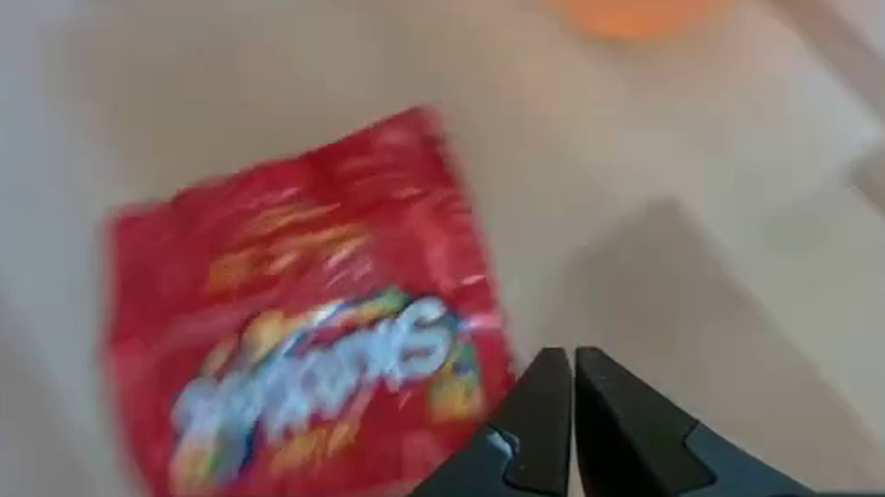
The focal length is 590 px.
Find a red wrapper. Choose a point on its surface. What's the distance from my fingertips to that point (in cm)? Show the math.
Where the fingertips would meet: at (586, 380), depth ≈ 10.9 cm
Red wrapper: at (308, 348), depth ≈ 12.2 cm
Forward = object depth - fingertip depth = 12.2 - 10.9 = 1.3 cm
Right of the fingertips ≈ -5.6 cm
Down from the fingertips ≈ -0.4 cm
Distance = √(forward² + right² + down²) = √(1.3² + (-5.6)² + (-0.4)²) = 5.8 cm
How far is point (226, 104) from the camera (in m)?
0.139
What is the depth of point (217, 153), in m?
0.137
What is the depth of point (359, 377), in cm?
12.1
